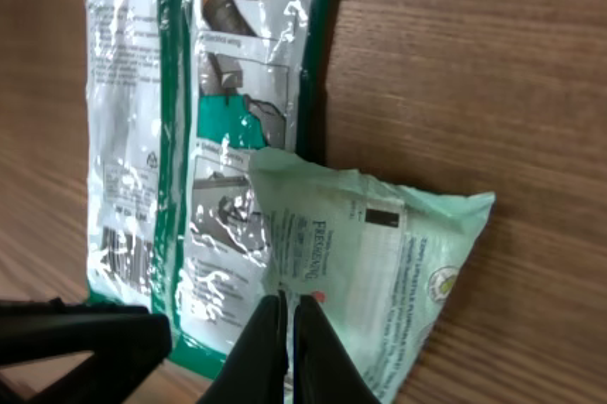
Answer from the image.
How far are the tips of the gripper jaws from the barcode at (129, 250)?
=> 16.6 cm
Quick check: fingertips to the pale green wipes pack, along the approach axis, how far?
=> 4.5 cm
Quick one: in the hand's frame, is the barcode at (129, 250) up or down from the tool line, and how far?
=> 7.5 cm down
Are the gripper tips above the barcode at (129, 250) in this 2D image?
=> no
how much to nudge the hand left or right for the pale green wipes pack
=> 2.6 cm right
